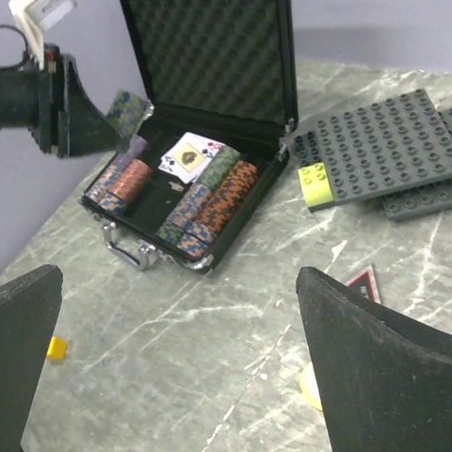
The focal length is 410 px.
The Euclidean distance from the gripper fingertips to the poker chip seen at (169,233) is 386 millimeters.
